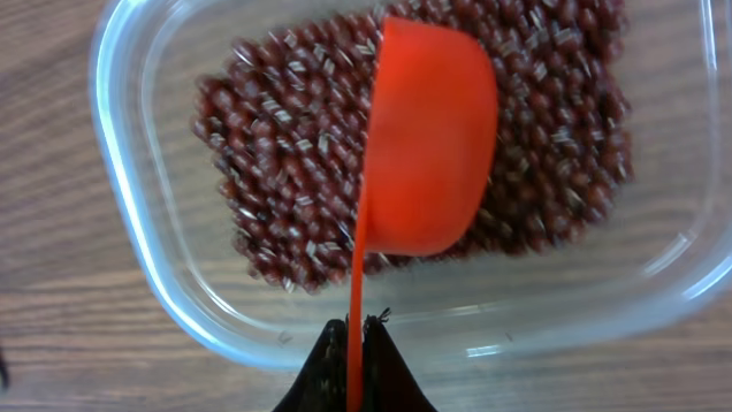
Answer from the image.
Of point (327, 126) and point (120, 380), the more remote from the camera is point (120, 380).
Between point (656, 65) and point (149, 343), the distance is 269 mm.
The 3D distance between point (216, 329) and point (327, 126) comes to 131 mm.
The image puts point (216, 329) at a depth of 193 mm.
